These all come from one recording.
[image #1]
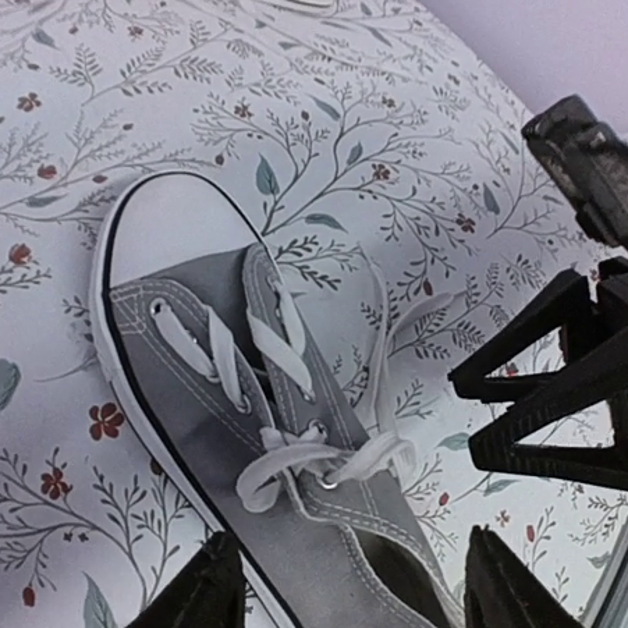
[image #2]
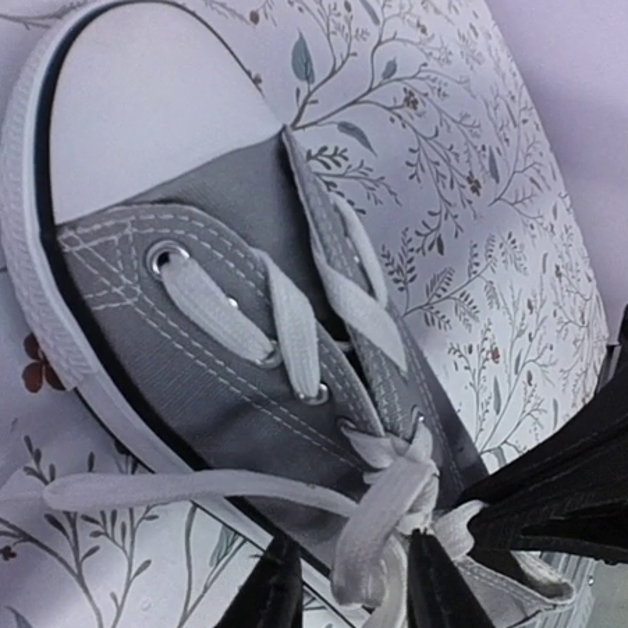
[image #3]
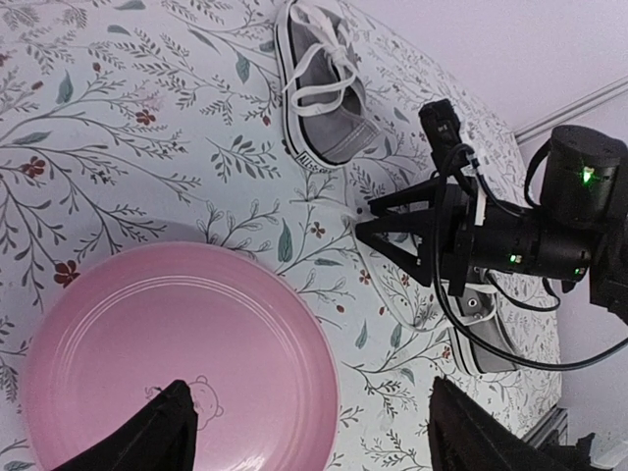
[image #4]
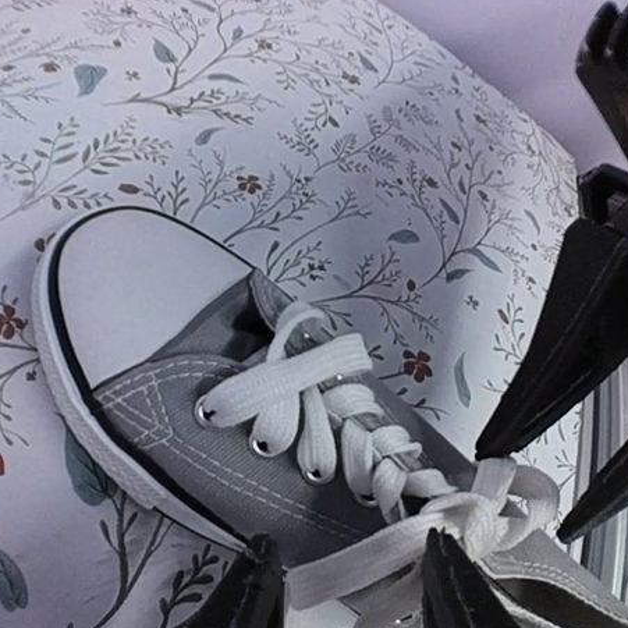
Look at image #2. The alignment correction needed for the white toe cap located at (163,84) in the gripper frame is 2 inches to the left and 4 inches up.
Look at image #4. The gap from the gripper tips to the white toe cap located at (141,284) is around 4 inches.
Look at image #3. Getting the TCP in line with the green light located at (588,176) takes 7 inches to the right and 2 inches up.
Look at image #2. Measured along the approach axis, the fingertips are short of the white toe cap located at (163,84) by 2 inches.
